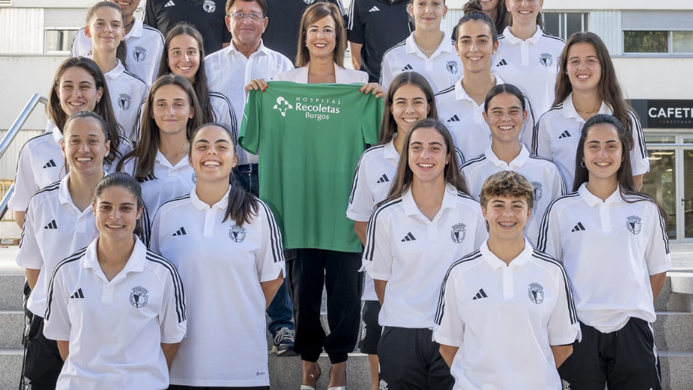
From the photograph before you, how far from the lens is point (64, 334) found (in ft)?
13.2

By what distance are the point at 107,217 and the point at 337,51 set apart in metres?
2.16

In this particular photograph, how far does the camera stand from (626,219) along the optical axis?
4.14 meters

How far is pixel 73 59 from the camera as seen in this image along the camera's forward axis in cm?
499

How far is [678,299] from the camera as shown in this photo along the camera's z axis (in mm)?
6144

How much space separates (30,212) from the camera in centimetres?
446

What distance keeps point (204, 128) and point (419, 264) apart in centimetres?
127

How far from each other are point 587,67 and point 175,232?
2.45 m

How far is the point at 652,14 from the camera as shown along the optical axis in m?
21.4

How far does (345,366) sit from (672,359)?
216 cm

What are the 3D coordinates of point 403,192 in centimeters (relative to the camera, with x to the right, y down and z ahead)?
(29, -1, 435)

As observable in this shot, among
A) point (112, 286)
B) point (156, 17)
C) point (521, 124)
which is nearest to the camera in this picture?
point (112, 286)

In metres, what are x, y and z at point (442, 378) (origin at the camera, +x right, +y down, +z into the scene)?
(0.46, 0.87, 4.06)

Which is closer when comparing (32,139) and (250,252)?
(250,252)

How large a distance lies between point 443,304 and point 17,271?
469 cm

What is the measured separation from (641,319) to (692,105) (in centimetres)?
1862

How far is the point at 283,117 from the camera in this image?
528cm

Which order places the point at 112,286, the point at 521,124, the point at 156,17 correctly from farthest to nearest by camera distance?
the point at 156,17 > the point at 521,124 > the point at 112,286

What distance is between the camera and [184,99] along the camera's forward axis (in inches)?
188

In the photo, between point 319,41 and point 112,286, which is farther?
point 319,41

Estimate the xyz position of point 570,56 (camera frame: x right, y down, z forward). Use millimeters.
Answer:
(1306, -807, 4850)

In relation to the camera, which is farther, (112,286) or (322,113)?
(322,113)

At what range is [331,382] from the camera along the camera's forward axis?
5249 millimetres
